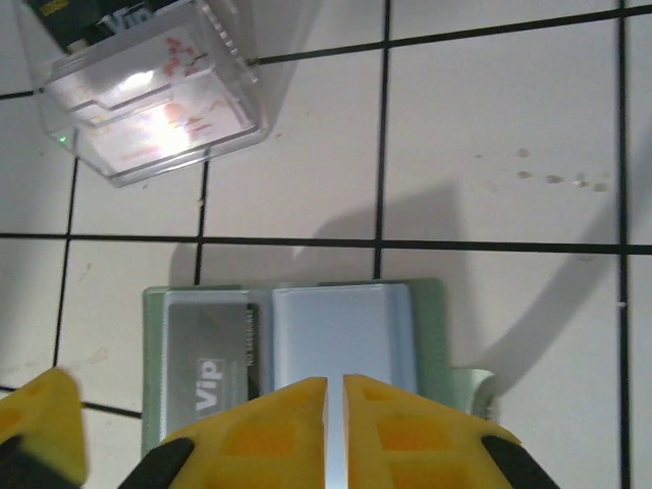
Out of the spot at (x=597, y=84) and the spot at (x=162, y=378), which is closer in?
the spot at (x=597, y=84)
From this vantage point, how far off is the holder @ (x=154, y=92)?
~0.20m
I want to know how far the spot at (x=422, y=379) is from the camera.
~0.17m
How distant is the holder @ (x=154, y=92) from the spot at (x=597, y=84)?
~0.20m
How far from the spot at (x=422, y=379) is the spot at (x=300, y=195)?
~0.11m
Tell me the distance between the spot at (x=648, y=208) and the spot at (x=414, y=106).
~0.11m
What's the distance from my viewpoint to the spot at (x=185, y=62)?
~0.19m
